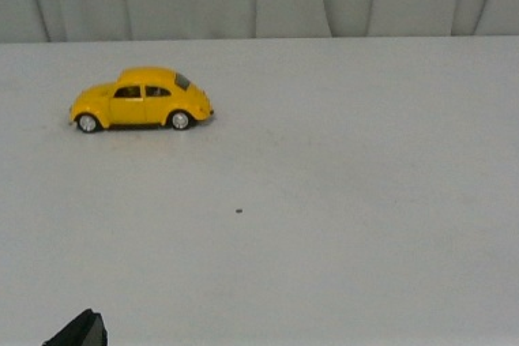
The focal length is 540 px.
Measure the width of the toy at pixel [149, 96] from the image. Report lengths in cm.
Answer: Around 5.4cm.
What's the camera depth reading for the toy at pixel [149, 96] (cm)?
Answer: Around 47.9cm.
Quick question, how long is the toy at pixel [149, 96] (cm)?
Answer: Around 12.1cm.
